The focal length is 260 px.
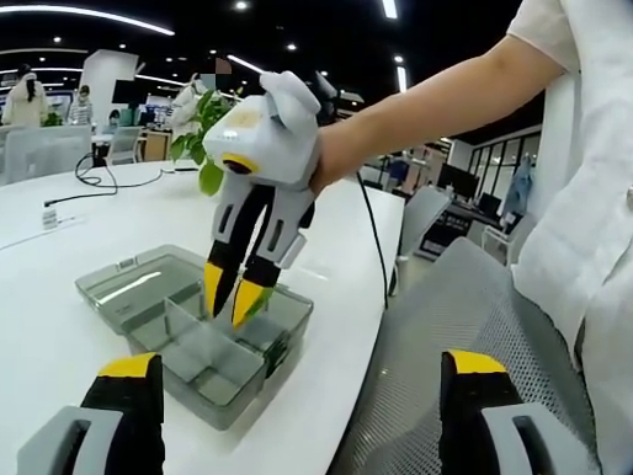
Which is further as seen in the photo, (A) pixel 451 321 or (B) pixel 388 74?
(B) pixel 388 74

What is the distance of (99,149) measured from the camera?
79.35 inches

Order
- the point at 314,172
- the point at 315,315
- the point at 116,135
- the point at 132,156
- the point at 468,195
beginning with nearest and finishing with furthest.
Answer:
1. the point at 314,172
2. the point at 315,315
3. the point at 116,135
4. the point at 132,156
5. the point at 468,195

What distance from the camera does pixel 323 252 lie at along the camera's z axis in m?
0.537

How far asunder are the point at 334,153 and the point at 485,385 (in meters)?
0.207

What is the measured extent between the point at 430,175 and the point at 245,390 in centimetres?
587.3

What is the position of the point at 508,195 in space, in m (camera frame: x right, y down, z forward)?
(2.197, -0.491, 2.346)

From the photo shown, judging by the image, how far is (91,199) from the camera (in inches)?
19.14

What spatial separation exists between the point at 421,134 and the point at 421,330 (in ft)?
0.710

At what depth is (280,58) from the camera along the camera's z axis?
13.832ft

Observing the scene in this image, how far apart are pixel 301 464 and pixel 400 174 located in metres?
5.595

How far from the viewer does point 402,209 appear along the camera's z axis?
4.266 feet

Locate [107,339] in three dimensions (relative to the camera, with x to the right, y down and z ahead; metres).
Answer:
(-0.212, 0.104, 0.186)

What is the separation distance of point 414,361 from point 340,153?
22.1 centimetres

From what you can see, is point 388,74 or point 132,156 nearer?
point 132,156

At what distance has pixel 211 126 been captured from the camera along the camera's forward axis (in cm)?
65.2

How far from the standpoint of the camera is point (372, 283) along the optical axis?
1.511 ft

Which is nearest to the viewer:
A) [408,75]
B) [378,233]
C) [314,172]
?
[314,172]

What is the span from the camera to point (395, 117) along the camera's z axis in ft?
0.758

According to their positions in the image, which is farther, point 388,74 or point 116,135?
point 388,74

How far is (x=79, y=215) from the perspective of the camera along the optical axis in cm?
39.3

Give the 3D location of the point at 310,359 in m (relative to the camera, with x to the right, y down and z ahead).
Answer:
(-0.005, 0.132, 0.257)

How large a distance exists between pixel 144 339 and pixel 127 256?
20.8cm
